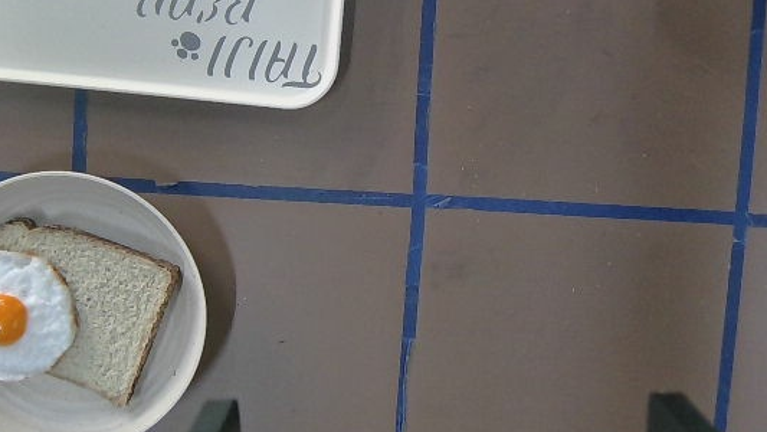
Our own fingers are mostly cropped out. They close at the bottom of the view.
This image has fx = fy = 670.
Query: teleop check: sideways distance from claw to the bread? Report lengths in meters. Round it.
Result: left: 0.20 meters
Query: Is the plate at <43, 414> located on the left relative to the gripper in this image? True or false?
Result: true
Query: From the fingertips, how far forward (along the gripper axis) is the bread? Report lengths in meters. Round it.
Result: 0.30 meters
Query: How far forward must the end effector still travel before its fingertips come level with the plate at <43, 414>? Report lengths in meters. Round it.
Result: 0.31 meters
